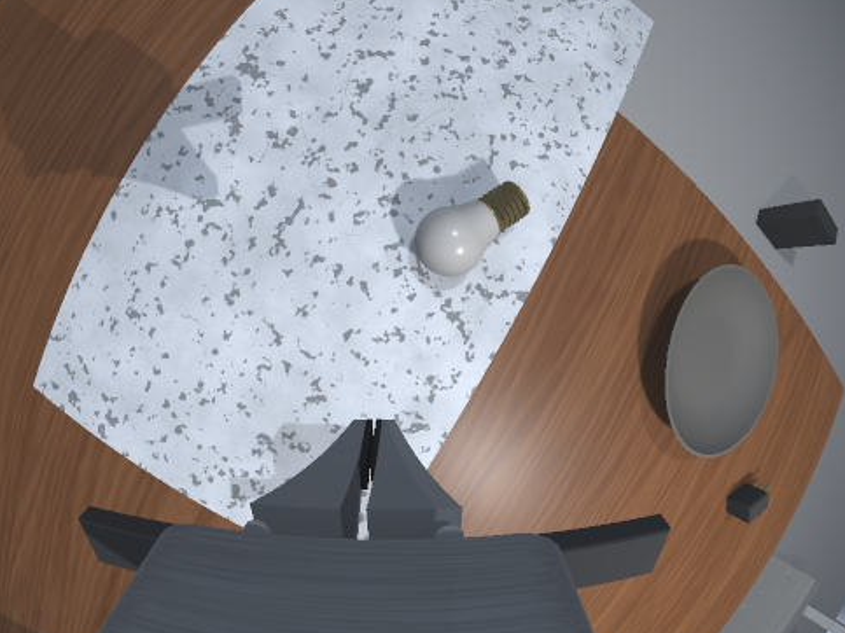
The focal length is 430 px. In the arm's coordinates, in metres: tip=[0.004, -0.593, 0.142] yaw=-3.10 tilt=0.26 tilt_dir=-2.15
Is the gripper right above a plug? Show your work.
Plug: at (747, 502)
Where the gripper would land: (356, 361)
Offset right in the picture ≈ 0.371 m
Offset up in the picture ≈ -0.164 m
Picture right, in the arm's axes = (cos(yaw), sin(yaw)) = (cos(-3.10), sin(-3.10)) = (-0.999, -0.042)
Picture up, in the arm's axes = (-sin(yaw), cos(yaw)) = (0.042, -0.999)
Move = offset right × picture right + offset up × picture up = 0.371 × (-0.999, -0.042) + (-0.164) × (0.042, -0.999) = (-0.378, 0.148) m
Goal = tip + move = (0.004, -0.593) + (-0.378, 0.148) = (-0.374, -0.445) m
Distance to move = √((-0.378)² + 0.148²) = 0.406 m
Lined up (within 0.02 m)? 0.406 ≥ 0.02, so no
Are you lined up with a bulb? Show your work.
Bulb: at (467, 229)
Where the gripper would land: (356, 361)
Offset right in the picture ≈ 0.060 m
Offset up in the picture ≈ 0.078 m
Picture right, in the arm's axes = (cos(yaw), sin(yaw)) = (cos(-3.10), sin(-3.10)) = (-0.999, -0.042)
Picture up, in the arm's axes = (-sin(yaw), cos(yaw)) = (0.042, -0.999)
Move = offset right × picture right + offset up × picture up = 0.060 × (-0.999, -0.042) + 0.078 × (0.042, -0.999) = (-0.057, -0.080) m
Goal = tip + move = (0.004, -0.593) + (-0.057, -0.080) = (-0.053, -0.673) m
Distance to move = √((-0.057)² + (-0.080)²) = 0.098 m
Lined up (within 0.02 m)? 0.098 ≥ 0.02, so no
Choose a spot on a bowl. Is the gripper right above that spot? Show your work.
Bowl: at (719, 361)
Where the gripper would land: (356, 361)
Offset right in the picture ≈ 0.316 m
Offset up in the picture ≈ -0.018 m
Picture right, in the arm's axes = (cos(yaw), sin(yaw)) = (cos(-3.10), sin(-3.10)) = (-0.999, -0.042)
Picture up, in the arm's axes = (-sin(yaw), cos(yaw)) = (0.042, -0.999)
Move = offset right × picture right + offset up × picture up = 0.316 × (-0.999, -0.042) + (-0.018) × (0.042, -0.999) = (-0.316, 0.005) m
Goal = tip + move = (0.004, -0.593) + (-0.316, 0.005) = (-0.312, -0.588) m
Distance to move = √((-0.316)² + 0.005²) = 0.316 m
Lined up (within 0.02 m)? 0.316 ≥ 0.02, so no
